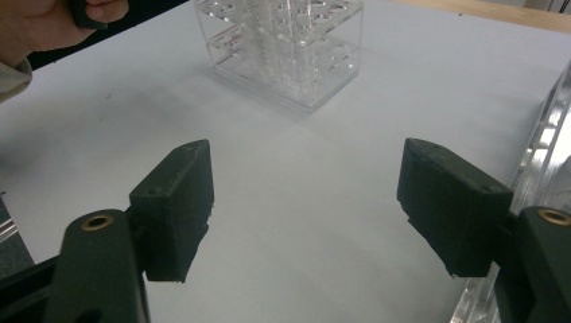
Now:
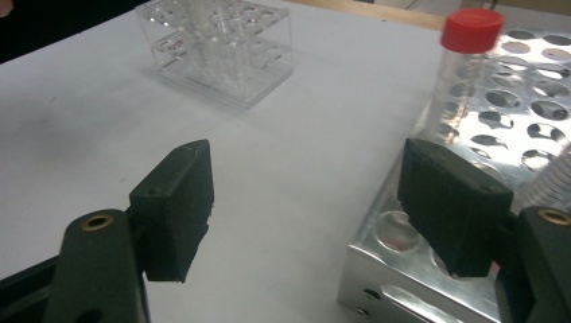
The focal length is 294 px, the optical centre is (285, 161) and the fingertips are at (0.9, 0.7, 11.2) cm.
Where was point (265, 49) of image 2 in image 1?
[331, 47]
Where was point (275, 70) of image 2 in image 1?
[341, 71]
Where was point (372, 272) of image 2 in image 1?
out of view
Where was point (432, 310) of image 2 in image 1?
out of view
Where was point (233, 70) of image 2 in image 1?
[296, 71]
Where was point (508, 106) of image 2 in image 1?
out of view
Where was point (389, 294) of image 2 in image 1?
out of view
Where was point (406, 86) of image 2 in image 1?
[492, 94]
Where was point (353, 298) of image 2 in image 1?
out of view
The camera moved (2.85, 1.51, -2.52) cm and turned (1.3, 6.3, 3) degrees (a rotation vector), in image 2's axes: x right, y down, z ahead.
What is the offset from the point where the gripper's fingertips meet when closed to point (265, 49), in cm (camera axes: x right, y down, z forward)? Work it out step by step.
Match in image 1: (331, 47)
Lens distortion: small
Without the rotation = (331, 47) rotated by (-1.3, -6.3, -3) degrees = (292, 54)
Disparity in x = 292 - 265 = 27 px
Pixels from centre = 292 - 285 = 7 px
Depth = (focal length * move right - pixels from centre * move ahead) / disparity = (294 * 2.85 - 7 * (-2.52)) / 27 = (837.9 - (-17.64)) / 27 = 855.54 / 27 = 31.7 cm
Right of the camera = (x - centre x) * depth / focal length = (265 - 285) * 31.7 / 294 = -2.2 cm
Down from the camera = (y - centre y) * depth / focal length = (49 - 161) * 31.7 / 294 = -12.1 cm
From the fingertips = (right, down, depth) - fingertips = (-2.2, -12.1, 31.7) - (0.9, 0.7, 11.2) = (-3.1, -12.8, 20.5) cm
Between the fingers? no
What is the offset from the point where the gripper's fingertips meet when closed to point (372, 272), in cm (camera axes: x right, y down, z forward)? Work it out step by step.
Match in image 1: out of view, so can't triangulate
Depth by eye ~ 12.6 cm
Right of the camera = (x - centre x) * depth / focal length = (372 - 285) * 12.6 / 294 = 3.7 cm
Down from the camera = (y - centre y) * depth / focal length = (272 - 161) * 12.6 / 294 = 4.8 cm
From the fingertips = (right, down, depth) - fingertips = (3.7, 4.8, 12.6) - (0.9, 0.7, 11.2) = (2.8, 4.1, 1.4) cm
Between the fingers? no
